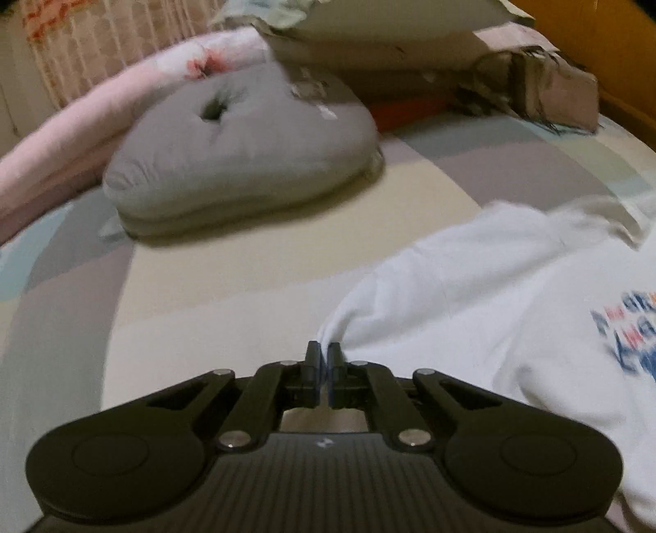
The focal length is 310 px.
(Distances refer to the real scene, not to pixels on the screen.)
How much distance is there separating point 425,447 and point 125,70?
0.660m

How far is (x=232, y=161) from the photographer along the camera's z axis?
24.7 cm

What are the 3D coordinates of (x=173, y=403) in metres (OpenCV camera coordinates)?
(-0.043, 0.036, 0.075)

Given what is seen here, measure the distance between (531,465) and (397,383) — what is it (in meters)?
0.050

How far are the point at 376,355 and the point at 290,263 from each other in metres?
0.112

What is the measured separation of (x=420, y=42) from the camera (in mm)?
396

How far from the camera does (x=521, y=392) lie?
127 mm

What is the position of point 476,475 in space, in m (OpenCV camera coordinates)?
(0.030, 0.039, 0.045)

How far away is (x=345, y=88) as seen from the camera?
358 mm

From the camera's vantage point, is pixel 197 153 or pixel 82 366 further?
pixel 197 153

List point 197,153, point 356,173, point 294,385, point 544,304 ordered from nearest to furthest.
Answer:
point 294,385 < point 544,304 < point 197,153 < point 356,173

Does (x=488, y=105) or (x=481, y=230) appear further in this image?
(x=488, y=105)

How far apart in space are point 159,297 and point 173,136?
17.3cm

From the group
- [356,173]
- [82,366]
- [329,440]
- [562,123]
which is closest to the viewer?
[329,440]

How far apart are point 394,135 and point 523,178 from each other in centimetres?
18.5

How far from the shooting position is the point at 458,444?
2.19 inches

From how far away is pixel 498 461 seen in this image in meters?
0.048

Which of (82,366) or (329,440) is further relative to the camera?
(82,366)

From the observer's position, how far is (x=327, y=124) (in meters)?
0.281

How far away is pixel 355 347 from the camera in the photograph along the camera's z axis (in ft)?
0.535

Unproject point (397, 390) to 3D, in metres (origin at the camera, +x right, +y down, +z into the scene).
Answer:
(0.021, 0.033, 0.084)

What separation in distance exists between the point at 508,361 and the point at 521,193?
0.715 feet

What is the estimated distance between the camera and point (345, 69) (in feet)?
1.377
